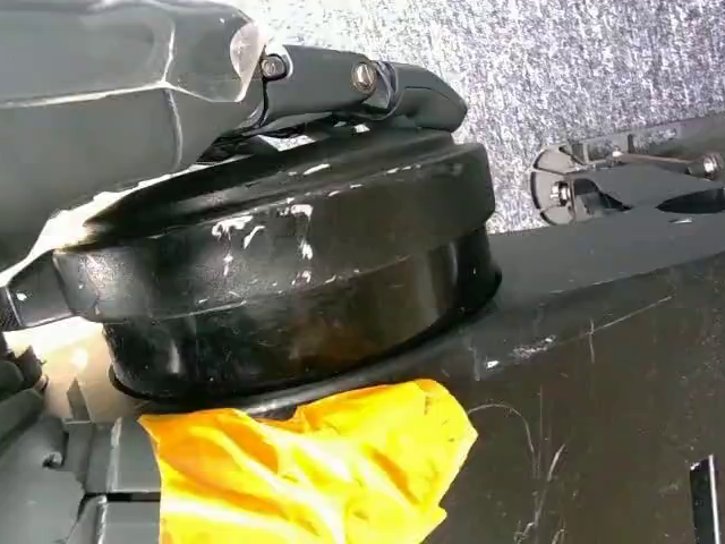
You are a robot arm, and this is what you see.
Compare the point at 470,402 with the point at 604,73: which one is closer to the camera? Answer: The point at 470,402 is nearer.
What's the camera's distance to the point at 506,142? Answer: About 680 millimeters from the camera.
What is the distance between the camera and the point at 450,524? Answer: The point at 450,524 sits about 98 millimeters away.
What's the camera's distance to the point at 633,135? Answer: It's roughly 578 millimeters from the lens.
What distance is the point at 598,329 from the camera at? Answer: About 109 millimeters from the camera.
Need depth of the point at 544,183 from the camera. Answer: 650 millimeters, roughly.
